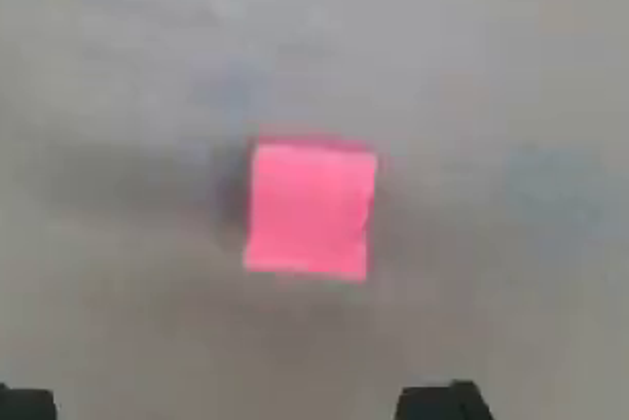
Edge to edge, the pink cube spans 2 in.
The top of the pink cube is 5 in above the work surface.
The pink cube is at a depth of 15 in.
